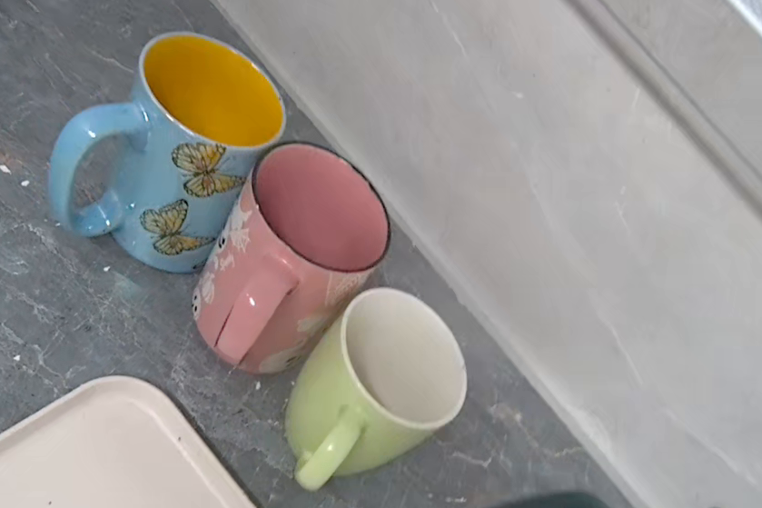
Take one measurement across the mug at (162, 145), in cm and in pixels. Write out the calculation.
True size ≈ 12.7 cm
Endpoints: (111, 233), (223, 43)
Apparent size = sqrt((223 - 111)^2 + (233 - 43)^2) = 221 px
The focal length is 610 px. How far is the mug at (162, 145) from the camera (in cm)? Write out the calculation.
Depth = focal length * true size / apparent size = 610 * 12.7 / 221 = 35.1 cm
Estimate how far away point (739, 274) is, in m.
0.453
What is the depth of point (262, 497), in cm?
36.9
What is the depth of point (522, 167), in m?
0.512
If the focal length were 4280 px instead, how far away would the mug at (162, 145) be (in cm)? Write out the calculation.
Depth = focal length * true size / apparent size = 4280 * 12.7 / 221 = 246.0 cm
